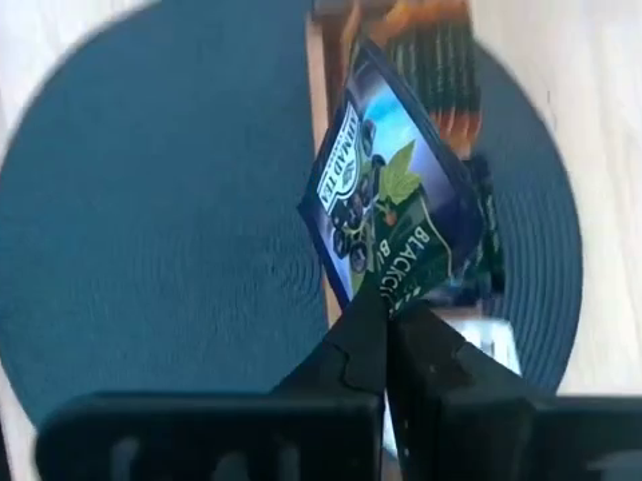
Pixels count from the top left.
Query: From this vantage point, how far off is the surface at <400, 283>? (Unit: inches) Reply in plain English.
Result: The distance between the lens and the surface at <400, 283> is 3.8 inches.
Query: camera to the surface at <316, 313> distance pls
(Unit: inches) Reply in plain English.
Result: Looking through the camera, the surface at <316, 313> is about 10.9 inches away.
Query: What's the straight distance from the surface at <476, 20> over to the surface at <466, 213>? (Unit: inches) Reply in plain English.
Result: distance from the surface at <476, 20> to the surface at <466, 213> is roughly 9.0 inches
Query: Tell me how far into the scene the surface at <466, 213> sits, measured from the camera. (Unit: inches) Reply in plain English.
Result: In camera coordinates, the surface at <466, 213> has a depth of 3.4 inches.
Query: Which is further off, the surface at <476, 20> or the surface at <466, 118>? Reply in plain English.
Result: Between the surface at <476, 20> and the surface at <466, 118>, the one lying at greater depth is the surface at <476, 20>.
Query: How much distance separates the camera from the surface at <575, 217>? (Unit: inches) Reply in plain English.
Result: The camera sees the surface at <575, 217> at a depth of 10.1 inches.
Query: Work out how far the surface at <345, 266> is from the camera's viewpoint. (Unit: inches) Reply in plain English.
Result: From where the picture was taken, the surface at <345, 266> is about 4.4 inches away.
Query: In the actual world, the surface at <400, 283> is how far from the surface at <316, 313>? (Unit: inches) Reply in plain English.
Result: A straight line from the surface at <400, 283> to the surface at <316, 313> would be 7.3 inches long.
